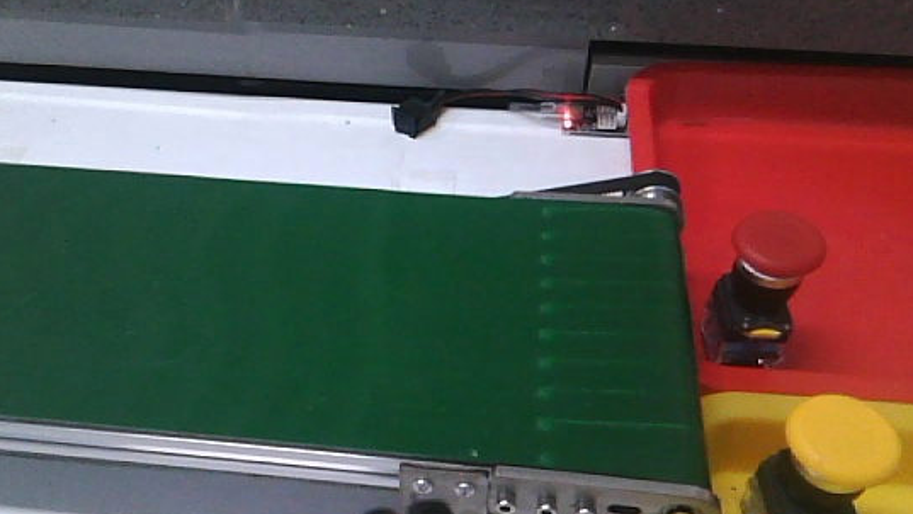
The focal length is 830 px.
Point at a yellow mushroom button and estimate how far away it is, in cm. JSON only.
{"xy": [844, 446], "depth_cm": 28.6}
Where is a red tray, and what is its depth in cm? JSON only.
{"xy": [840, 148], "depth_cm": 50.5}
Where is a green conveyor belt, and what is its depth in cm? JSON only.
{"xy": [395, 324], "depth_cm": 34.0}
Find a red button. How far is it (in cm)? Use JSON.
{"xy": [781, 244], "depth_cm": 35.0}
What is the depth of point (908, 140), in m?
0.502
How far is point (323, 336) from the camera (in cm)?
33.7
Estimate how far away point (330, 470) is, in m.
0.309
